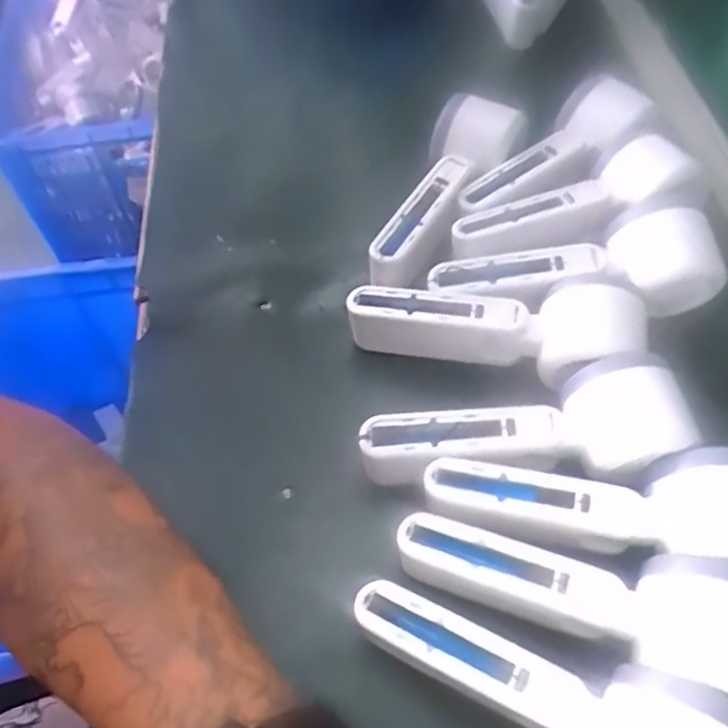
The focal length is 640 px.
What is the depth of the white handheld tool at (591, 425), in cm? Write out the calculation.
Edges: (368, 477), (685, 399)
Real size parallel to the image plane ~ 16.7 cm
Size in pixels = sqrt((685 - 368)**2 + (477 - 399)**2) = 326 px
Distance = focal length * real size / size in pixels = 640 * 16.7 / 326 = 32.8 cm
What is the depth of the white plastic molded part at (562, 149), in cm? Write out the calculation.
Edges: (467, 214), (618, 79)
Real size parallel to the image plane ~ 13.1 cm
Size in pixels = sqrt((618 - 467)**2 + (214 - 79)**2) = 203 px
Distance = focal length * real size / size in pixels = 640 * 13.1 / 203 = 41.3 cm
